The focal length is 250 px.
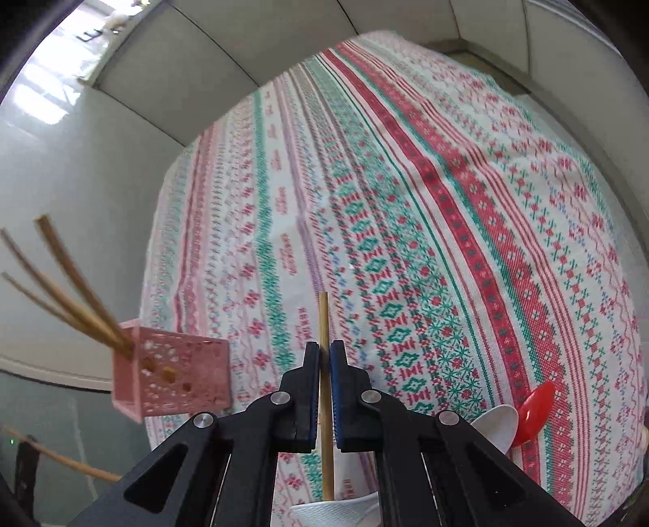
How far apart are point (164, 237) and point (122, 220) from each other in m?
0.33

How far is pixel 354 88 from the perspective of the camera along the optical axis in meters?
0.25

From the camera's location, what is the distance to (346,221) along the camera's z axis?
0.20m

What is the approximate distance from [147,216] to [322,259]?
2.248 ft

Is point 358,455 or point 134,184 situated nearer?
point 358,455

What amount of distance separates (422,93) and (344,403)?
29.4cm

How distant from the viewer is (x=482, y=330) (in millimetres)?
133

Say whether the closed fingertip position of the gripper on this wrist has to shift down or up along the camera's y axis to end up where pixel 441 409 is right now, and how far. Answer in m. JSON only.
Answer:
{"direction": "down", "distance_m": 0.042}

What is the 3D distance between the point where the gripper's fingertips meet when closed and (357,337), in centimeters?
4.5

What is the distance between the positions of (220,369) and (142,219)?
64.1 cm

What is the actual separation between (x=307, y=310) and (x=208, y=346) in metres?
0.09

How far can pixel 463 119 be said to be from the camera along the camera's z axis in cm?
17.0

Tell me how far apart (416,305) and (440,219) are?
0.210ft

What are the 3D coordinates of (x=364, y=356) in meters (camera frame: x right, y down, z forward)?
(0.026, 0.049, 0.164)

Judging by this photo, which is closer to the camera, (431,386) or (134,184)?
(431,386)

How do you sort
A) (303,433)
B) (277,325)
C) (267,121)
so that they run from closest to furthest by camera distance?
(303,433), (277,325), (267,121)

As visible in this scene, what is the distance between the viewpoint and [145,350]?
13.4cm

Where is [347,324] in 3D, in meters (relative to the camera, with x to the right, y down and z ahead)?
(0.015, 0.028, 0.175)

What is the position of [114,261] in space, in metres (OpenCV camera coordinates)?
(-0.533, -0.060, 0.460)

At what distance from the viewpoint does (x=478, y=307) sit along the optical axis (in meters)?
0.14

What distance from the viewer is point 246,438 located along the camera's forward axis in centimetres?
5.7

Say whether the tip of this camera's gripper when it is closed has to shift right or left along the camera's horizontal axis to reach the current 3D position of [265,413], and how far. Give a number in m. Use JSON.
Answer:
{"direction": "left", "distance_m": 0.020}

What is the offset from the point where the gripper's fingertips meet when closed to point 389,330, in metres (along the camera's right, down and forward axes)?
(0.041, -0.006, 0.031)

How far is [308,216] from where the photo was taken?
0.715 feet

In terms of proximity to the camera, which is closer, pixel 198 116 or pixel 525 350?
pixel 525 350

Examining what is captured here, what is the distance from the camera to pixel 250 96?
38.0 centimetres

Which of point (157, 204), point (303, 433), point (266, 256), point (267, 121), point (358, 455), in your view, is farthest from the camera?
point (157, 204)
